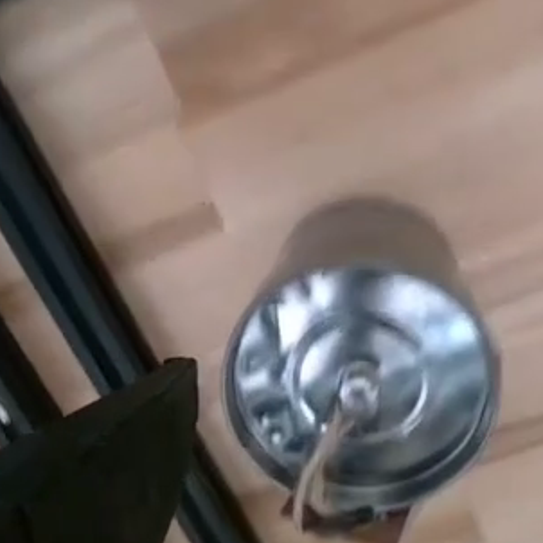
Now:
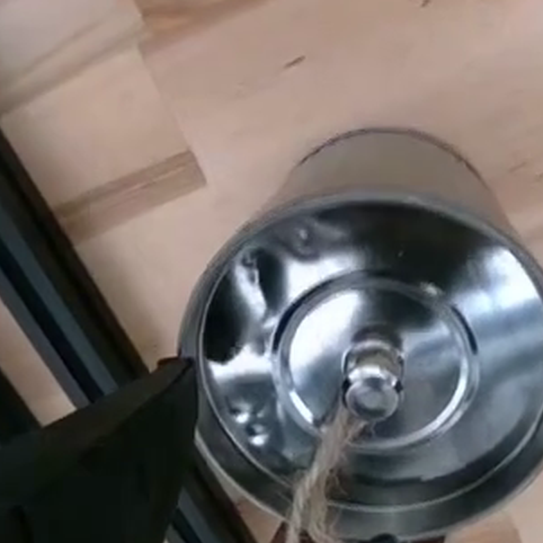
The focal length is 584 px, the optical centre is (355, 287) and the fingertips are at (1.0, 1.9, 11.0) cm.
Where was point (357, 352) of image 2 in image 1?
[348, 372]
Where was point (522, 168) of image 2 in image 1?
[473, 223]
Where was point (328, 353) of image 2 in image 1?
[326, 373]
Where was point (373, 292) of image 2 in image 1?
[358, 328]
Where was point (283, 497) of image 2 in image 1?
[293, 477]
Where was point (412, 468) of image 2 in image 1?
[387, 457]
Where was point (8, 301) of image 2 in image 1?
[58, 319]
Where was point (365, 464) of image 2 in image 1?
[353, 454]
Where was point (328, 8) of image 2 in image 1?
[328, 97]
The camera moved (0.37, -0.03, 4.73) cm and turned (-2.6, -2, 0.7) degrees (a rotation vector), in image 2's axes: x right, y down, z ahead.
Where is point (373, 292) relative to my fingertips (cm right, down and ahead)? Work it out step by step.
In image 1: (358, 328)
Lens distortion: small
Corrected for the turn = (358, 328) rotated by (2.6, 2, -0.7) degrees = (379, 301)
Disparity in y = 301 − 292 = 9 px, too small to triangulate
Depth ≈ 10.6 cm
Right of the camera = (x − centre x) × depth ÷ focal length = (373 − 355) × 10.6 ÷ 584 = 0.3 cm
Down from the camera = (y − centre y) × depth ÷ focal length = (292 − 287) × 10.6 ÷ 584 = 0.1 cm
Offset = (right, down, depth) − fingertips = (0.3, 0.1, 10.6) − (1.0, 1.9, 11.0) = (-0.7, -1.8, -0.4) cm
Between the fingers? no
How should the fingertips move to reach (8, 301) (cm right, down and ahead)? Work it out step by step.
In image 1: (58, 319)
Lens distortion: small
Corrected for the turn = (58, 319) rotated by (2.6, 2, -0.7) degrees = (84, 296)
Disparity in x = 84 − 8 = 76 px
Pixels from centre = 84 − 355 = -271 px
Depth = (focal length × move right − pixels from centre × move ahead) ÷ disparity = (584 × 0.37 − (-271) × 4.73) ÷ 76 = (216.08 − (-1281.83)) ÷ 76 = 1497.91 ÷ 76 = 19.7 cm
Right of the camera = (x − centre x) × depth ÷ focal length = (8 − 355) × 19.7 ÷ 584 = -11.7 cm
Down from the camera = (y − centre y) × depth ÷ focal length = (301 − 287) × 19.7 ÷ 584 = 0.5 cm
Offset = (right, down, depth) − fingertips = (-11.7, 0.5, 19.7) − (1.0, 1.9, 11.0) = (-12.7, -1.4, 8.7) cm
Between the fingers? no
